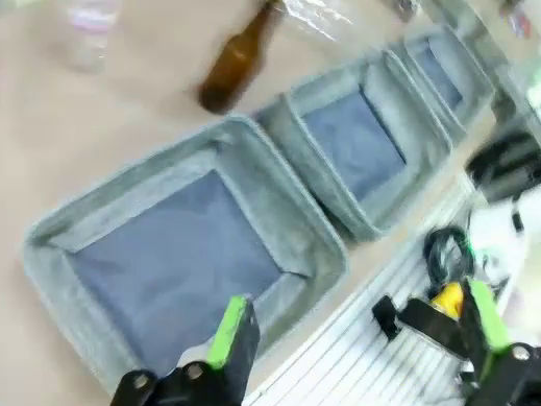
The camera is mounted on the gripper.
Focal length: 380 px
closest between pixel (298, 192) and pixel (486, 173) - Pixel (298, 192).
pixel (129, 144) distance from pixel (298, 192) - 21.0 cm.
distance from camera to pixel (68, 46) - 42.5 cm.
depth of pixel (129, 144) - 43.2 cm.
